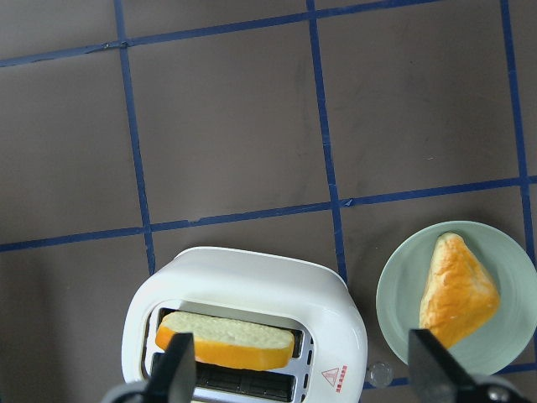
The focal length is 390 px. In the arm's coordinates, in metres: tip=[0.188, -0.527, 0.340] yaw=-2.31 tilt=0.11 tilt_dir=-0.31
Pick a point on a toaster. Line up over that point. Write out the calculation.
Toaster: pixel (297, 295)
Spot straight below the gripper: (293, 249)
Error right in the image ≈ 0.002 m
Error up in the image ≈ -0.026 m
Image right, in the arm's axes = (cos(yaw), sin(yaw)) = (cos(-2.31), sin(-2.31)) = (-0.674, -0.739)
Image up, in the arm's axes = (-sin(yaw), cos(yaw)) = (0.739, -0.674)
Move = error right × image right + error up × image up = 0.002 × (-0.674, -0.739) + (-0.026) × (0.739, -0.674) = (-0.021, 0.016) m
New position = tip + move = (0.188, -0.527) + (-0.021, 0.016) = (0.167, -0.511) m
Length of the move = √((-0.021)² + 0.016²) = 0.026 m
Lined up before the move (within 0.02 m)? 0.026 ≥ 0.02, so no
